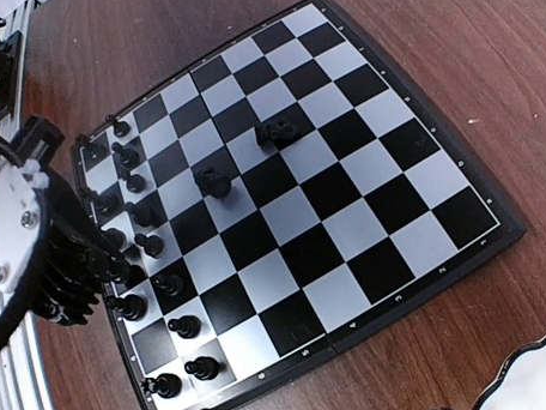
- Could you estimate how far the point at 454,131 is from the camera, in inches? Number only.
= 10.7
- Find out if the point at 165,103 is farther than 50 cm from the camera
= nope
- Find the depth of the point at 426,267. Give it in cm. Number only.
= 23.0
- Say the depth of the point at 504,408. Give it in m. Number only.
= 0.166
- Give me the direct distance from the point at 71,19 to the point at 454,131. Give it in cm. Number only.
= 53.8
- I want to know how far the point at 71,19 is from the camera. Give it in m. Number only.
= 0.508
